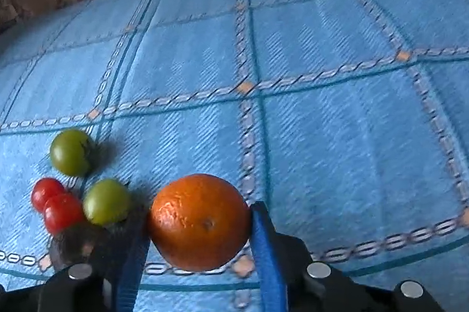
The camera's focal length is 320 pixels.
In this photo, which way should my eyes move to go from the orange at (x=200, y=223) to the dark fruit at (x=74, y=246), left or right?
left
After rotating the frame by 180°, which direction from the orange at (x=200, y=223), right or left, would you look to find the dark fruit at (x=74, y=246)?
right
